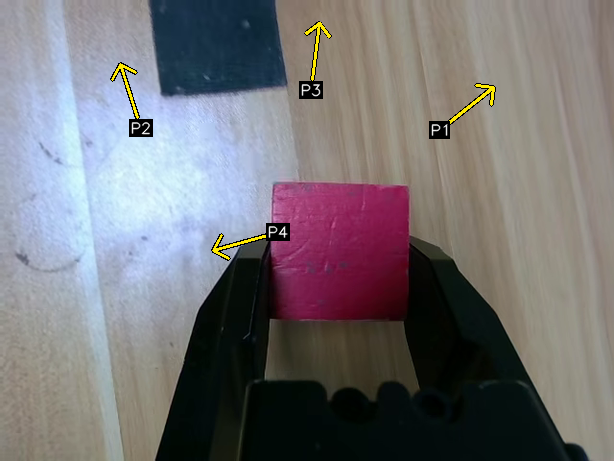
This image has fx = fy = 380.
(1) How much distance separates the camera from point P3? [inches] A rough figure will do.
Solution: Roughly 6 in
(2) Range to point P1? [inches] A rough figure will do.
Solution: Roughly 7 in
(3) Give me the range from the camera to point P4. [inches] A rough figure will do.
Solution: Roughly 6 in
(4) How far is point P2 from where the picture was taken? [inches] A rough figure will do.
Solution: Roughly 6 in
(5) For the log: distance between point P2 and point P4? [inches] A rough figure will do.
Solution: Roughly 3 in
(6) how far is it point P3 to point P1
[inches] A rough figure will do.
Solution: Roughly 3 in
